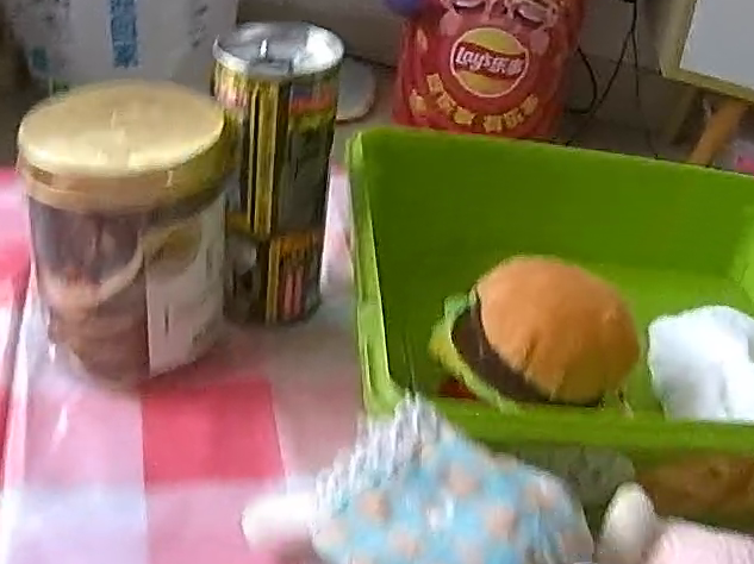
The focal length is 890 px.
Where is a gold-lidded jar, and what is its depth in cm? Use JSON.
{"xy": [123, 243], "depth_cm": 33.0}
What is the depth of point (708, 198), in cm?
44.5
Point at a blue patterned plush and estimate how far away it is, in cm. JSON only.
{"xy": [444, 528], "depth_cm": 23.9}
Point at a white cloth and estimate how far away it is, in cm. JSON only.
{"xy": [730, 362], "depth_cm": 34.8}
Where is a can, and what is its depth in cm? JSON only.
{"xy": [278, 183], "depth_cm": 36.6}
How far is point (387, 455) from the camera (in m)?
0.253
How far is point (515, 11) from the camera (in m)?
1.044
